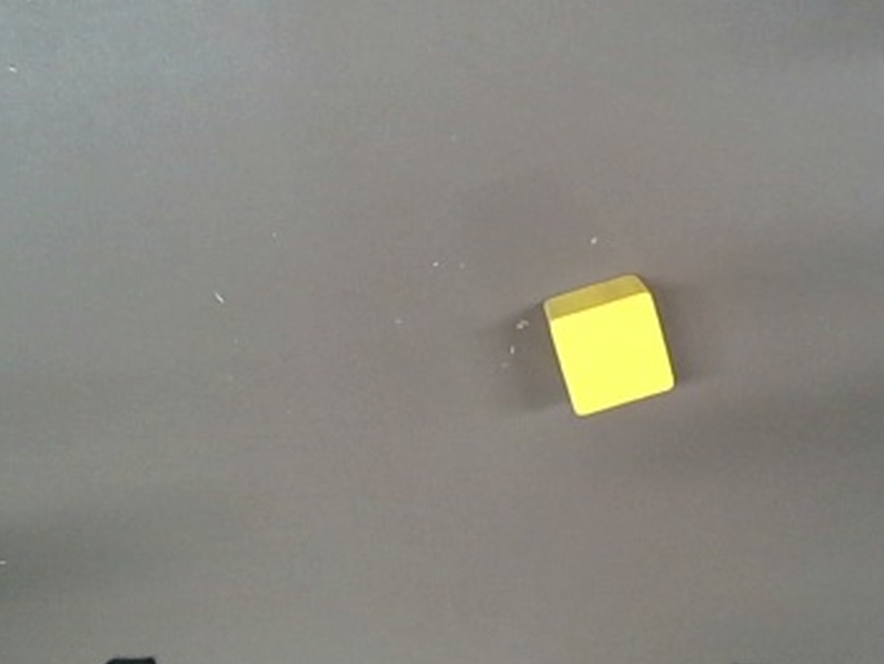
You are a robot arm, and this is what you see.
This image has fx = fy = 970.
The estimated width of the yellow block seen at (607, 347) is 2 in.
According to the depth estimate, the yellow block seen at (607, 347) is 18 in from the camera.
